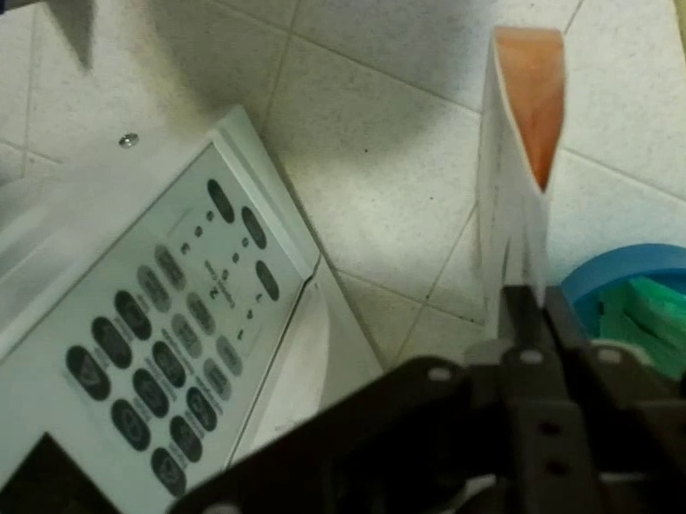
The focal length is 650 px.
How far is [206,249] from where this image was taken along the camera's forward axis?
9.11 inches

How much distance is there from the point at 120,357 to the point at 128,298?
0.059 ft

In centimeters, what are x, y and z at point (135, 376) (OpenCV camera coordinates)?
(-5.5, 3.2, 18.2)

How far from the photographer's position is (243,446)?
21.5 centimetres

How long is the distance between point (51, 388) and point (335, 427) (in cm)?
8.4

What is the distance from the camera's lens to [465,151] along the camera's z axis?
0.300 m

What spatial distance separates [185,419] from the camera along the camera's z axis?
196 millimetres

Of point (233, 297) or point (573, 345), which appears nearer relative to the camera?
point (573, 345)

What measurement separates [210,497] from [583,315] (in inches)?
10.82

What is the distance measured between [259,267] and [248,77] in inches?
3.74

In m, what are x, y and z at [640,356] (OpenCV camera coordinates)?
(0.058, 0.020, 0.123)

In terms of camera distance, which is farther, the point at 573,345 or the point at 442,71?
the point at 442,71

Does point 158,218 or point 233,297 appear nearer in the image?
point 158,218

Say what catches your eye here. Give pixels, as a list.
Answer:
- white packet (500, 199)

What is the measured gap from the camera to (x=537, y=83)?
0.154 metres

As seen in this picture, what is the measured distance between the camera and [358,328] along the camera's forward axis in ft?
1.121

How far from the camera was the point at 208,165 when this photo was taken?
24.9 cm

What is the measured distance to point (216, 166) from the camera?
253 millimetres
